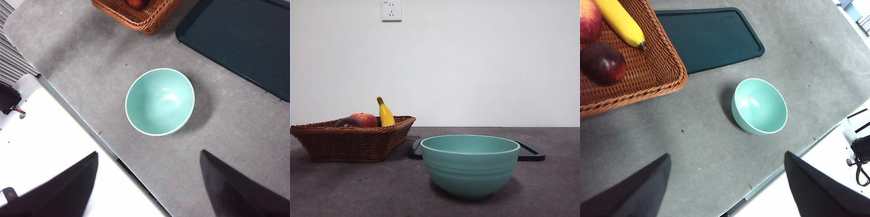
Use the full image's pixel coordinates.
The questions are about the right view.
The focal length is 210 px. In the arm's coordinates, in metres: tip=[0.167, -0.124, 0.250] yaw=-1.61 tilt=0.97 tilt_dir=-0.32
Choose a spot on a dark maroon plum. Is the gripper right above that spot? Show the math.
Dark maroon plum: at (602, 63)
Where the gripper would land: (670, 205)
Error right in the image ≈ -0.130 m
Error up in the image ≈ 0.167 m
Image right, in the arm's axes = (cos(yaw), sin(yaw)) = (cos(-1.61), sin(-1.61)) = (-0.039, -0.999)
Image up, in the arm's axes = (-sin(yaw), cos(yaw)) = (0.999, -0.039)
Move = error right × image right + error up × image up = -0.130 × (-0.039, -0.999) + 0.167 × (0.999, -0.039) = (0.172, 0.123) m
Target = tip + move = (0.167, -0.124) + (0.172, 0.123) = (0.339, -0.001) m
Length of the move = √(0.172² + 0.123²) = 0.211 m
Lined up (within 0.02 m)? 0.211 ≥ 0.02, so no
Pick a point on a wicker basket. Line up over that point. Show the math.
Wicker basket: at (652, 68)
Where the gripper would land: (670, 205)
Error right in the image ≈ -0.070 m
Error up in the image ≈ 0.223 m
Image right, in the arm's axes = (cos(yaw), sin(yaw)) = (cos(-1.61), sin(-1.61)) = (-0.039, -0.999)
Image up, in the arm's axes = (-sin(yaw), cos(yaw)) = (0.999, -0.039)
Move = error right × image right + error up × image up = -0.070 × (-0.039, -0.999) + 0.223 × (0.999, -0.039) = (0.226, 0.061) m
Target = tip + move = (0.167, -0.124) + (0.226, 0.061) = (0.393, -0.063) m
Length of the move = √(0.226² + 0.061²) = 0.234 m
Lined up before moving (within 0.02 m)? 0.234 ≥ 0.02, so no
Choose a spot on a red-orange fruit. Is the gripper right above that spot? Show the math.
Red-orange fruit: at (589, 20)
Where the gripper would land: (670, 205)
Error right in the image ≈ -0.167 m
Error up in the image ≈ 0.234 m
Image right, in the arm's axes = (cos(yaw), sin(yaw)) = (cos(-1.61), sin(-1.61)) = (-0.039, -0.999)
Image up, in the arm's axes = (-sin(yaw), cos(yaw)) = (0.999, -0.039)
Move = error right × image right + error up × image up = -0.167 × (-0.039, -0.999) + 0.234 × (0.999, -0.039) = (0.240, 0.158) m
Target = tip + move = (0.167, -0.124) + (0.240, 0.158) = (0.407, 0.034) m
Length of the move = √(0.240² + 0.158²) = 0.287 m
Lined up (within 0.02 m)? 0.287 ≥ 0.02, so no
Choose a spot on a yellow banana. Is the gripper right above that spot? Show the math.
Yellow banana: at (620, 20)
Where the gripper would land: (670, 205)
Error right in the image ≈ -0.133 m
Error up in the image ≈ 0.272 m
Image right, in the arm's axes = (cos(yaw), sin(yaw)) = (cos(-1.61), sin(-1.61)) = (-0.039, -0.999)
Image up, in the arm's axes = (-sin(yaw), cos(yaw)) = (0.999, -0.039)
Move = error right × image right + error up × image up = -0.133 × (-0.039, -0.999) + 0.272 × (0.999, -0.039) = (0.277, 0.122) m
Target = tip + move = (0.167, -0.124) + (0.277, 0.122) = (0.444, -0.002) m
Length of the move = √(0.277² + 0.122²) = 0.303 m
Lined up (within 0.02 m)? 0.303 ≥ 0.02, so no
